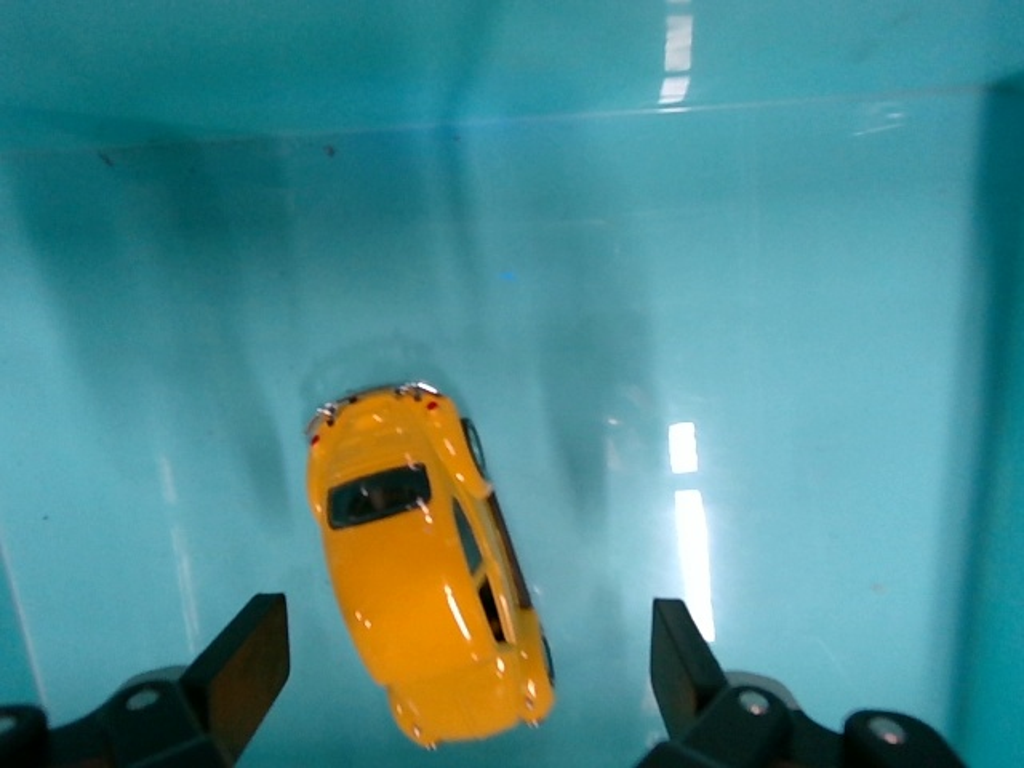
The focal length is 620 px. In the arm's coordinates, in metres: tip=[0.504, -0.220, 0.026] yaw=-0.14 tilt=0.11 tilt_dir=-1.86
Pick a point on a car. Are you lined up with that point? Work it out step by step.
Car: pixel (424, 560)
Where the gripper would land: (475, 611)
Error right in the image ~ -0.010 m
Error up in the image ~ 0.025 m
Image right, in the arm's axes = (cos(yaw), sin(yaw)) = (cos(-0.14), sin(-0.14)) = (0.990, -0.140)
Image up, in the arm's axes = (-sin(yaw), cos(yaw)) = (0.140, 0.990)
Move = error right * image right + error up * image up = -0.010 * (0.990, -0.140) + 0.025 * (0.140, 0.990) = (-0.006, 0.026) m
New position = tip + move = (0.504, -0.220) + (-0.006, 0.026) = (0.498, -0.194) m
Distance to move = sqrt((-0.006)**2 + 0.026**2) = 0.027 m
Lined up (within 0.02 m)? 0.027 >= 0.02, so no
